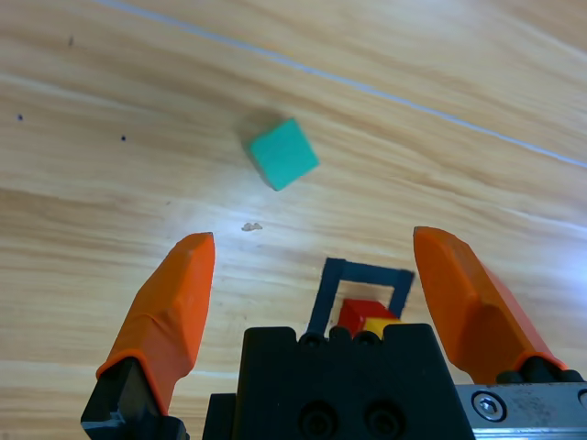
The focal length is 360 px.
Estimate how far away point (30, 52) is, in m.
0.241
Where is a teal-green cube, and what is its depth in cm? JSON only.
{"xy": [282, 151], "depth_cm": 26.4}
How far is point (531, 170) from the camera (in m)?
0.380
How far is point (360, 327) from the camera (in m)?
0.320
